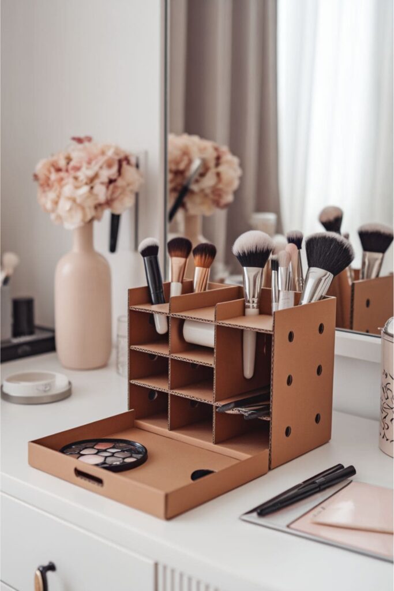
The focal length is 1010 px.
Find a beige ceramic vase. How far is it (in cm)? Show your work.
Position in the image: (83, 304)
Edge pixels: (82, 226), (83, 368)
Span in the image = √((83 - 82)² + (368 - 226)²) = 142 px
Actual span ≈ 22.3 cm
Depth = focal length · actual span / span in the image = 1010 · 22.3 / 142 = 158.6 cm
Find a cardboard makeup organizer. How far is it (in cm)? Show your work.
Position in the image: (197, 396)
Edge pixels: (71, 482), (334, 323)
Span in the image = √((334 - 71)² + (482 - 323)²) = 307 px
Actual span ≈ 36.4 cm
Depth = focal length · actual span / span in the image = 1010 · 36.4 / 307 = 119.8 cm
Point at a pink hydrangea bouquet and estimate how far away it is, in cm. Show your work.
Position in the image: (86, 182)
Edge pixels: (38, 194), (138, 170)
Span in the image = √((138 - 38)² + (194 - 170)²) = 103 px
Actual span ≈ 15.8 cm
Depth = focal length · actual span / span in the image = 1010 · 15.8 / 103 = 154.9 cm
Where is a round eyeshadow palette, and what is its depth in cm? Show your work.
Position in the image: (107, 453)
Edge pixels: (60, 449), (146, 457)
Span in the image = √((146 - 60)² + (457 - 449)²) = 86 px
Actual span ≈ 10.1 cm
Depth = focal length · actual span / span in the image = 1010 · 10.1 / 86 = 118.6 cm
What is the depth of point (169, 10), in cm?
153.3
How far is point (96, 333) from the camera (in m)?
1.593
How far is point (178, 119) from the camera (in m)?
1.552
